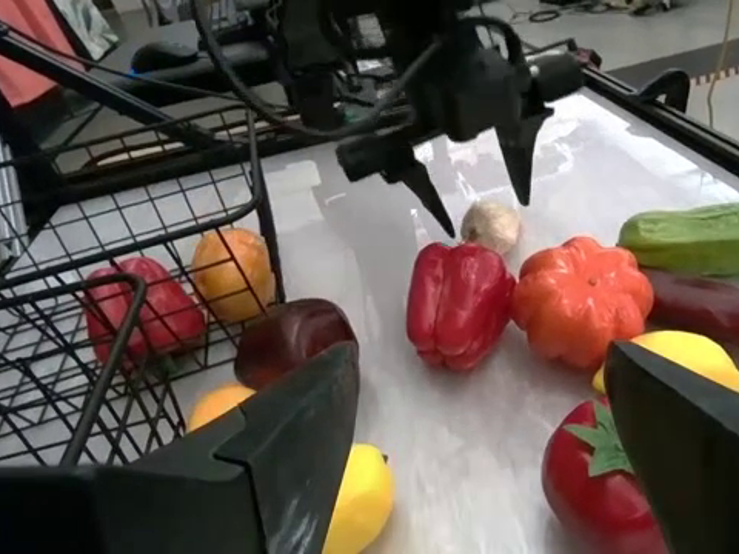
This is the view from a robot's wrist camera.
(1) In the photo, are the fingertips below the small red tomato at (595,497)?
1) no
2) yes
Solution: 1
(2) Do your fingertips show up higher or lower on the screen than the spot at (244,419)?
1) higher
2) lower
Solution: 1
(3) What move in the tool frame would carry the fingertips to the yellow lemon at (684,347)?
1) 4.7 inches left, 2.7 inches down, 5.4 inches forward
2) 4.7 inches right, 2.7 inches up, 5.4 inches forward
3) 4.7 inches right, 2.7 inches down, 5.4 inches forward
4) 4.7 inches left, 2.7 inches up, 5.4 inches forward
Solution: 3
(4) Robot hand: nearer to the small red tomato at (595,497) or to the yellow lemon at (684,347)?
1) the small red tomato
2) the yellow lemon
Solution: 1
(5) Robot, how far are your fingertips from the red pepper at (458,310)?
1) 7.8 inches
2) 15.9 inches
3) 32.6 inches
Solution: 1
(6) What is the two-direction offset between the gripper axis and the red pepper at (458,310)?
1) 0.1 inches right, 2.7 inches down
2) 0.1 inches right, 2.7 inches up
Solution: 1
